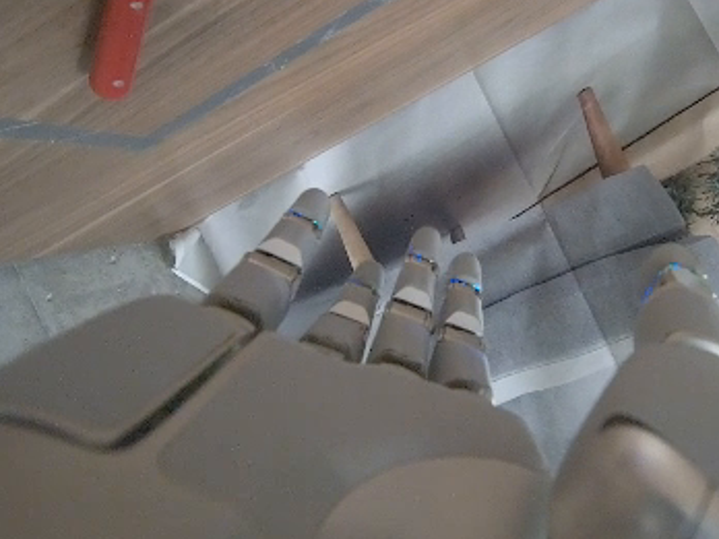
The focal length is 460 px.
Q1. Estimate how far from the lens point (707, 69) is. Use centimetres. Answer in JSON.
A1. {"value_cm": 42}

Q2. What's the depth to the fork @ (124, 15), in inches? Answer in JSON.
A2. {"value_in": 9}

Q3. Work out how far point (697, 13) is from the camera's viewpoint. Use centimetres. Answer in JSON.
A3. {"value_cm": 42}

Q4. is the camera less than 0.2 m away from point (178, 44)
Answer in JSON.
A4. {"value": false}

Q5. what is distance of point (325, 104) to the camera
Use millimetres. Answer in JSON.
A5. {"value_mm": 454}

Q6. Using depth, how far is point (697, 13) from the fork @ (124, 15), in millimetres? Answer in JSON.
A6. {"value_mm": 523}

